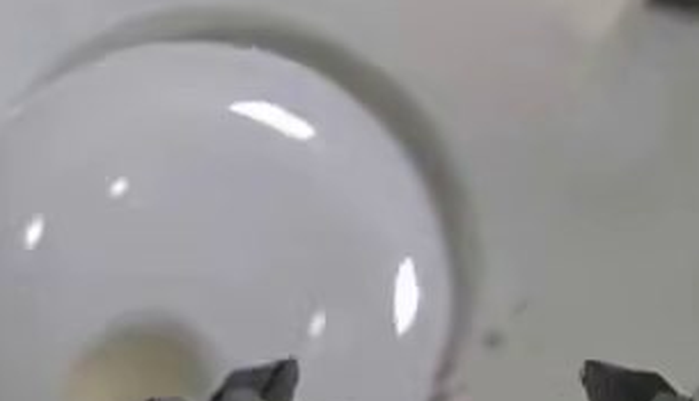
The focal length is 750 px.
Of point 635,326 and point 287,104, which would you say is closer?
point 287,104

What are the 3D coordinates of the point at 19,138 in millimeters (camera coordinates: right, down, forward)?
(-194, -37, 458)

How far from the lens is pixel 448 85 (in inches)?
19.07

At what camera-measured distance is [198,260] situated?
1.594 feet

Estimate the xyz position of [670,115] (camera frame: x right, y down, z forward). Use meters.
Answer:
(0.218, -0.058, 0.493)

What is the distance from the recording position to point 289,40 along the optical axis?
1.565 ft

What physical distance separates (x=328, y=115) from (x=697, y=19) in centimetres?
25.7

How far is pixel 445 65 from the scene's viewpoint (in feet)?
1.58

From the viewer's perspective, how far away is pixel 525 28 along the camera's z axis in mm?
482

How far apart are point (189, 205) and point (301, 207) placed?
70 millimetres

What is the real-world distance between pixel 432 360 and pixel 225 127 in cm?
19.7

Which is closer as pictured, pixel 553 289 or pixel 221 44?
pixel 221 44

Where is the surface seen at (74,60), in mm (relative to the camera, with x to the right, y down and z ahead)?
(-168, -86, 473)

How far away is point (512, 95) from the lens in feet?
1.60

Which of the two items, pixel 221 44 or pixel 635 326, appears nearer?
pixel 221 44

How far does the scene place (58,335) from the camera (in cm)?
48.4

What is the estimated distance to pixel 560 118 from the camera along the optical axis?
0.49 meters

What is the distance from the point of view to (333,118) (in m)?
0.47

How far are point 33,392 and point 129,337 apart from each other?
0.07 m

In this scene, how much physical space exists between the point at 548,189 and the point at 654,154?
77 millimetres

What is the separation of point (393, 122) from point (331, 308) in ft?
0.42
